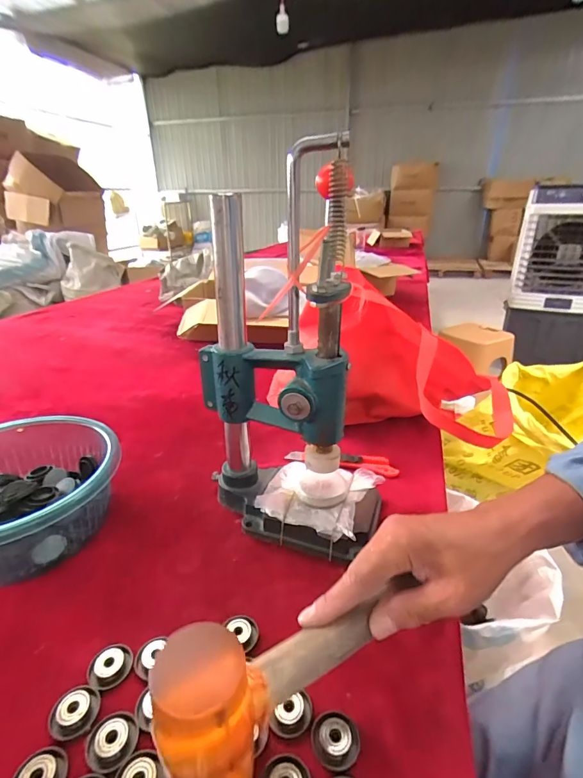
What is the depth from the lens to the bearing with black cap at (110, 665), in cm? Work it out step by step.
Opposite edges: (110, 645), (110, 690)
Real size across the line of sight: about 3.5 cm
Size in pixels = 690 - 645 = 45 px
Focal length: about 390 px
Distance = focal length * real size / size in pixels = 390 * 3.5 / 45 = 30.3 cm
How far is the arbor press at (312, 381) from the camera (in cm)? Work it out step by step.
Opposite edges: (304, 136), (342, 562)
Real size across the line of sight: about 44.2 cm
Size in pixels = sqrt((342 - 304)^2 + (562 - 136)^2) = 428 px
Distance = focal length * real size / size in pixels = 390 * 44.2 / 428 = 40.3 cm
